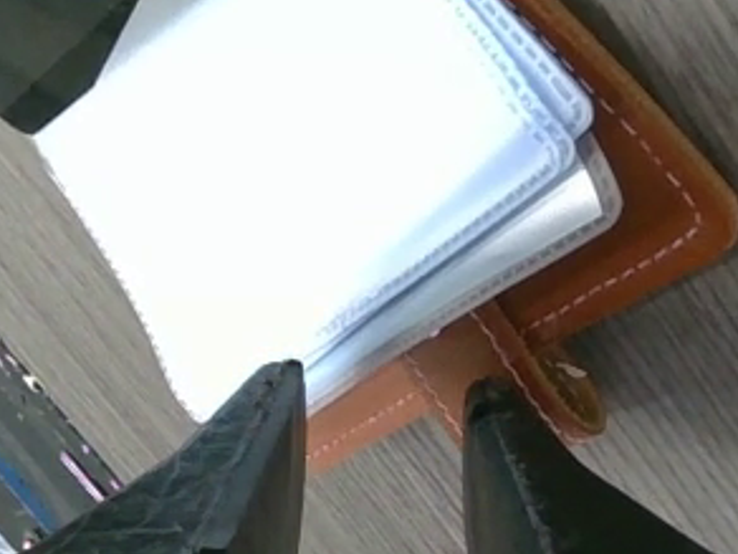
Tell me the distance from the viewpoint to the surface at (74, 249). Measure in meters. approximately 0.222 m
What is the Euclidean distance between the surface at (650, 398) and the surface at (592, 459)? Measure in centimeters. approximately 2.0 cm
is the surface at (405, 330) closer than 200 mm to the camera yes
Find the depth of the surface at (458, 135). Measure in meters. approximately 0.121 m
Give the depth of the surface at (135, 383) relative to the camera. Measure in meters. approximately 0.244 m
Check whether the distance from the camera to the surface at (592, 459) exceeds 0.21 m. no
